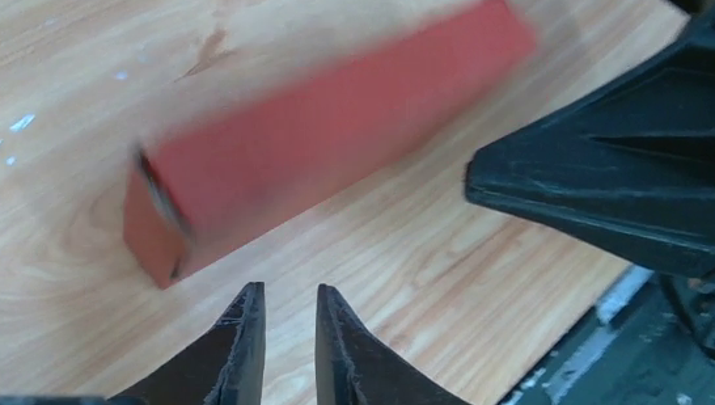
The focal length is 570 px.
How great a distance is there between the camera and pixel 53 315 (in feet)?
0.59

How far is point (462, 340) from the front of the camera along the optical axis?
0.877 feet

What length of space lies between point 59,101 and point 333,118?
4.20 inches

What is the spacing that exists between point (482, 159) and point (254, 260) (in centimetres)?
9.4

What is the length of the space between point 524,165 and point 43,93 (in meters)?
0.16

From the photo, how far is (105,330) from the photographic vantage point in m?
0.19

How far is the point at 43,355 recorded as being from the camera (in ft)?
0.58

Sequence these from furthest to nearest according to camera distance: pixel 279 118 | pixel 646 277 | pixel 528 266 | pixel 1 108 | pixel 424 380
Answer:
pixel 646 277 → pixel 528 266 → pixel 1 108 → pixel 279 118 → pixel 424 380

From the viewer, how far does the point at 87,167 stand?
0.627 ft

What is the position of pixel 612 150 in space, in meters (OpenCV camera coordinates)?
(0.077, -0.016, 0.184)

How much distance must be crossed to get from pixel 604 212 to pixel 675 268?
38 mm

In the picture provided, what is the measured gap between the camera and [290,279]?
0.742ft

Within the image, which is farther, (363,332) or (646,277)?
(646,277)

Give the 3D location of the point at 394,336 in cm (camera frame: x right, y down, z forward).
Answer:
(1.6, 5.9, 24.9)

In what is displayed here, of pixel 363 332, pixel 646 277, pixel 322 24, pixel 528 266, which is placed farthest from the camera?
pixel 646 277

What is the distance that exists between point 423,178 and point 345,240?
0.05 meters

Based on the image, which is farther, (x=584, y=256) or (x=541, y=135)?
(x=584, y=256)

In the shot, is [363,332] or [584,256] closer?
[363,332]

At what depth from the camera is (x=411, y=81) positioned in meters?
0.15

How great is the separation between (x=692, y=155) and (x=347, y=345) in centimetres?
13.4

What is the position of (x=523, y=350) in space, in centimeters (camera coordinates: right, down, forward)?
(8.1, 7.3, 28.5)

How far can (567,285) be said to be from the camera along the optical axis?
0.30 meters

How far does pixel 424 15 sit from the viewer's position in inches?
10.72
